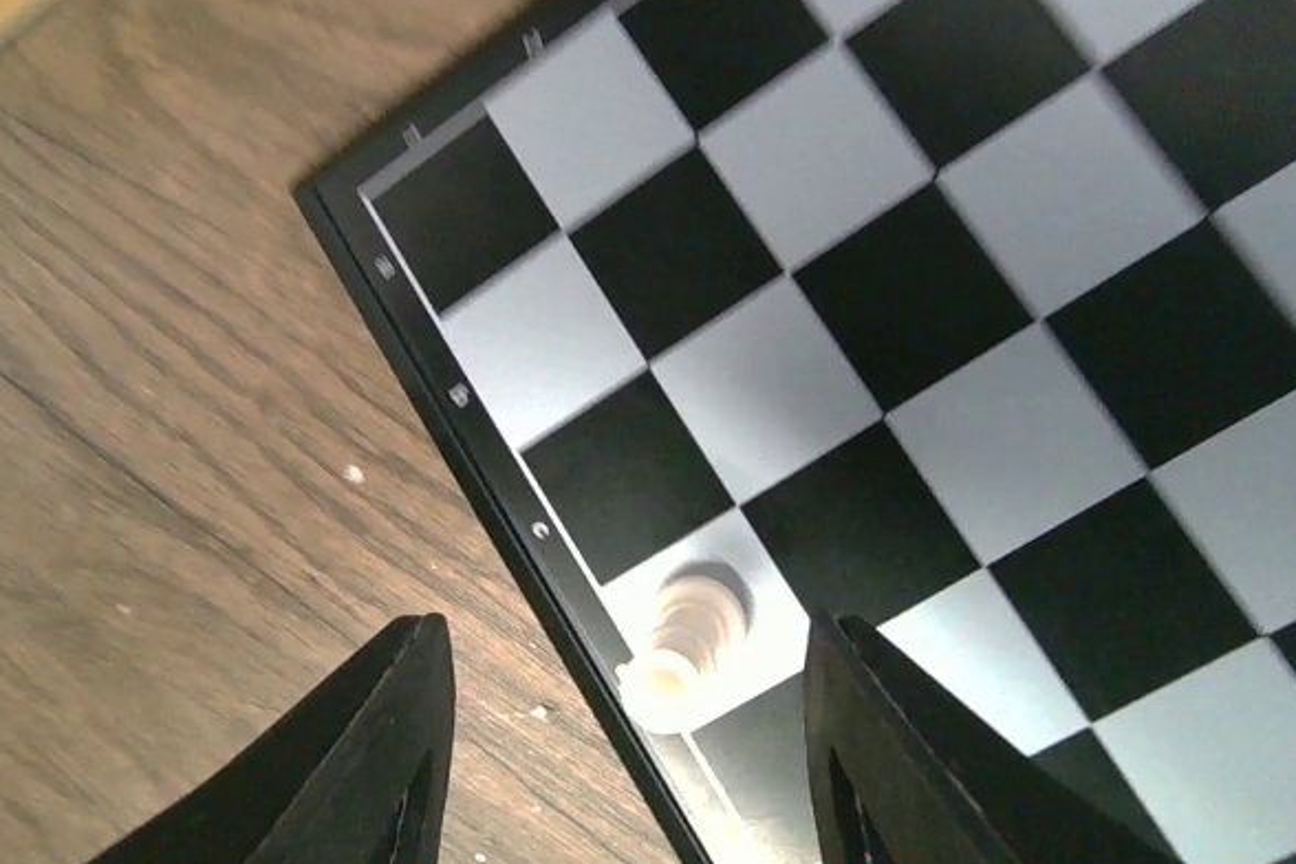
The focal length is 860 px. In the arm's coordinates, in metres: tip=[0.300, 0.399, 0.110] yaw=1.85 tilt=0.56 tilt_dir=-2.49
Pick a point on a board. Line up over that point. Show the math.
Board: pixel (854, 256)
Going straight down, the gripper lands at: (708, 569)
Gap right in the image ≈ 0.028 m
Gap up in the image ≈ 0.058 m
Image right, in the arm's axes = (cos(yaw), sin(yaw)) = (cos(1.85), sin(1.85)) = (-0.276, 0.961)
Image up, in the arm's axes = (-sin(yaw), cos(yaw)) = (-0.961, -0.276)
Move = gap right · image right + gap up · image up = 0.028 · (-0.276, 0.961) + 0.058 · (-0.961, -0.276) = (-0.063, 0.011) m
Goal = tip + move = (0.300, 0.399) + (-0.063, 0.011) = (0.237, 0.410) m
Length of the move = √((-0.063)² + 0.011²) = 0.064 m
Lined up already (within 0.02 m)? 0.064 ≥ 0.02, so no
